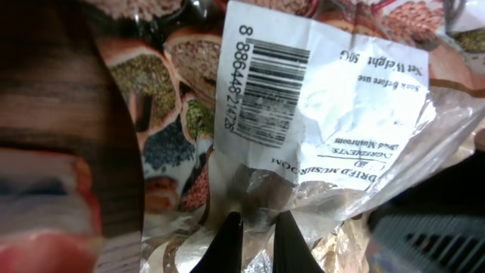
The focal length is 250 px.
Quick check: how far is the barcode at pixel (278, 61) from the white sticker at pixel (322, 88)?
1.5 centimetres
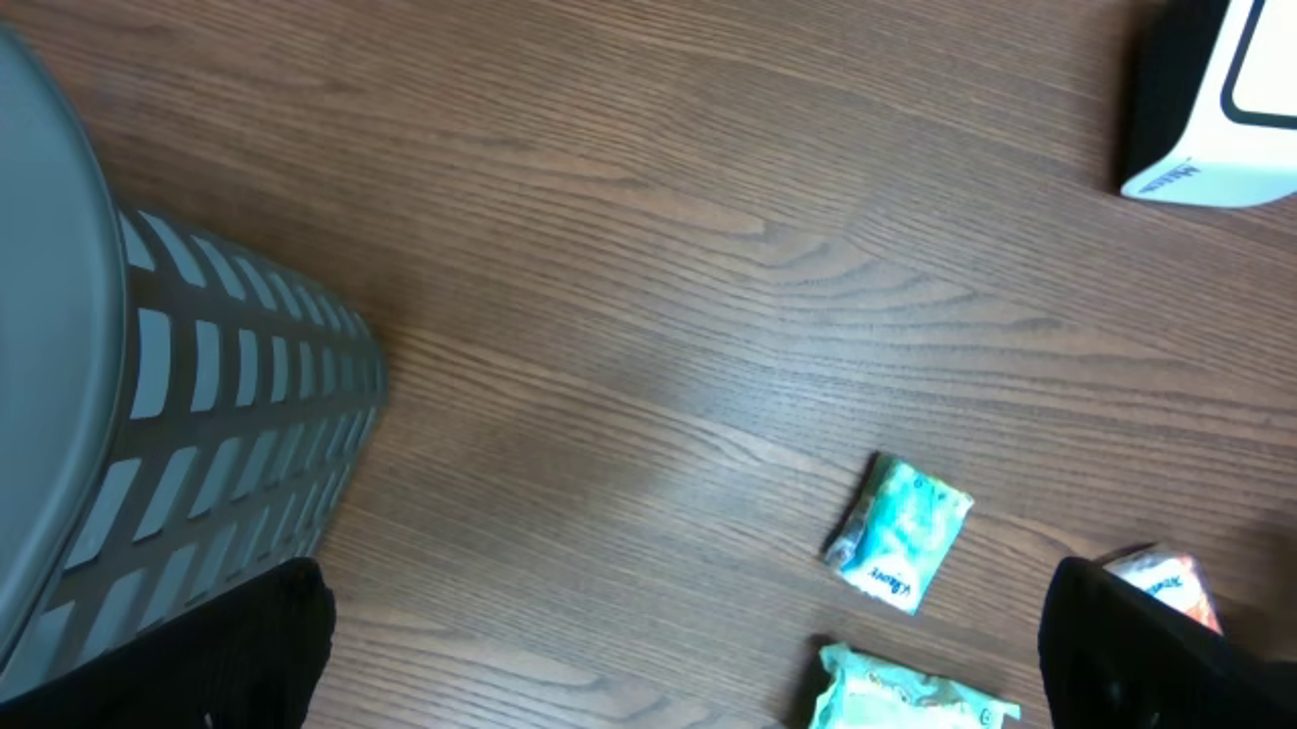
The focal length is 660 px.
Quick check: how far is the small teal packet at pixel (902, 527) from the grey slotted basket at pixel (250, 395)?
31.1 centimetres
